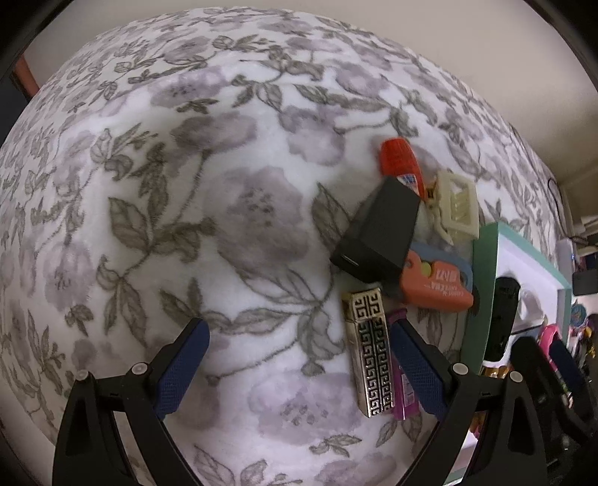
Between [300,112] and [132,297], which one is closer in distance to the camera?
[132,297]

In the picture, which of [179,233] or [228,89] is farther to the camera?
[228,89]

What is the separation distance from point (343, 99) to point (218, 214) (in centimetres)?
14.7

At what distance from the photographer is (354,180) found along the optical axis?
0.153 metres

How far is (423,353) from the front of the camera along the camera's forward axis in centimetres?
7.9

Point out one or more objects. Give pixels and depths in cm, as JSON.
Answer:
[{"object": "gold patterned lighter", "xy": [370, 351], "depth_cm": 11.7}, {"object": "purple lighter", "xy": [404, 389], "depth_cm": 11.9}, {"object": "orange-and-blue case", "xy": [437, 284], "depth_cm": 12.4}, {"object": "red-capped tube", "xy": [398, 161], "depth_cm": 14.2}, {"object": "floral blanket", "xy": [187, 187], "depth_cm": 13.6}, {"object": "black box", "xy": [378, 232], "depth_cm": 10.4}]

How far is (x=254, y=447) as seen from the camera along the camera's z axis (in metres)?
0.109

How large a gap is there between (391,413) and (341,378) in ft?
0.174

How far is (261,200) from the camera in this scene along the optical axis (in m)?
0.140

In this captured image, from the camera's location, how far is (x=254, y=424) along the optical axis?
11.3 cm

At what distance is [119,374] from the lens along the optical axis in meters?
0.105

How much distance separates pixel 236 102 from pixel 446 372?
0.220 m

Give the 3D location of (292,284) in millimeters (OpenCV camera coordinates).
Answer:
(-3, 16, 134)

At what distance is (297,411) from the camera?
0.119m

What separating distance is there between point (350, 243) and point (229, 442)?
0.144 metres

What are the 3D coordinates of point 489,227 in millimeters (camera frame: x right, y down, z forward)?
(157, -24, 139)

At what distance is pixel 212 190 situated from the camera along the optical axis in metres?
0.138
